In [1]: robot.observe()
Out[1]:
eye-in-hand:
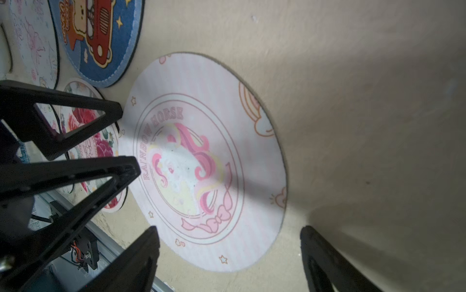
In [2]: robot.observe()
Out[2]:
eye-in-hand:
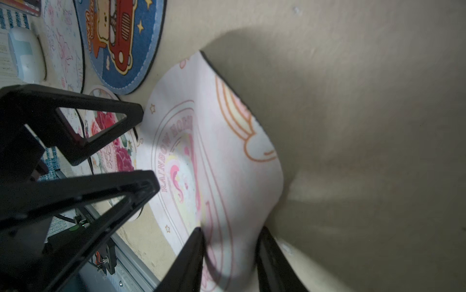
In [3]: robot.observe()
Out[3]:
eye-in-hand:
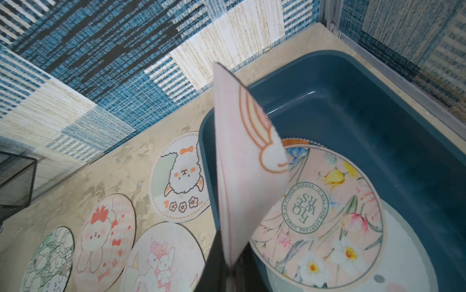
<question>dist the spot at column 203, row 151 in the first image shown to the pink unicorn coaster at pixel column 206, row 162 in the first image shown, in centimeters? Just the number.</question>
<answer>0.8</answer>
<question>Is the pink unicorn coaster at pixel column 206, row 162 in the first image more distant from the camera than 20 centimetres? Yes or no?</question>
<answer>no</answer>
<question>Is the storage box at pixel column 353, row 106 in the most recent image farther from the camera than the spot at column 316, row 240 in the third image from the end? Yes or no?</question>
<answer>yes</answer>
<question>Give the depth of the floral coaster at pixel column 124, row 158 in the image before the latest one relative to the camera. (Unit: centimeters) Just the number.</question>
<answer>20.5</answer>
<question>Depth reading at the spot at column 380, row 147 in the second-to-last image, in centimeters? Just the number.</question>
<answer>6.7</answer>
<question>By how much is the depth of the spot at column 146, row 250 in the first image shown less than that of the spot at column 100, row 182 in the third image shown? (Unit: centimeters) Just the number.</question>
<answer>35.8</answer>
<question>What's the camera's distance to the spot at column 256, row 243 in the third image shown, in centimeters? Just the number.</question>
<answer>24.0</answer>
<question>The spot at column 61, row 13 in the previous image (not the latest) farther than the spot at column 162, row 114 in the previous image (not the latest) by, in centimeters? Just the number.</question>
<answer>9.6</answer>
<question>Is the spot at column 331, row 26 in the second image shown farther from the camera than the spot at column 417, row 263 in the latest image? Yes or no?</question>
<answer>no</answer>
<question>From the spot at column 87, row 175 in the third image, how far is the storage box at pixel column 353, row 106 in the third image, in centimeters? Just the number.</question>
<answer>65.5</answer>
